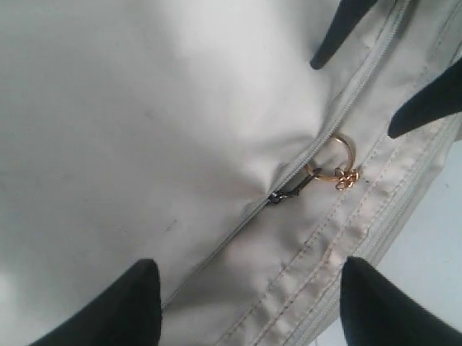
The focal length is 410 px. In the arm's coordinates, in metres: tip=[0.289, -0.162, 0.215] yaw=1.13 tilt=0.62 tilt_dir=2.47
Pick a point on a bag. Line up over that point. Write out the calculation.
Bag: pixel (148, 123)
Spot straight below the gripper: (220, 284)
Error right in the picture ≈ -0.038 m
Error up in the picture ≈ 0.078 m
Picture right, in the arm's axes = (cos(yaw), sin(yaw)) = (cos(1.13), sin(1.13)) = (0.427, 0.904)
Picture up, in the arm's axes = (-sin(yaw), cos(yaw)) = (-0.904, 0.427)
Move = error right × picture right + error up × picture up = -0.038 × (0.427, 0.904) + 0.078 × (-0.904, 0.427) = (-0.087, -0.001) m
Target = tip + move = (0.289, -0.162) + (-0.087, -0.001) = (0.202, -0.163) m
Length of the move = √((-0.087)² + (-0.001)²) = 0.087 m
Lined up before the move (within 0.02 m)? 0.087 ≥ 0.02, so no
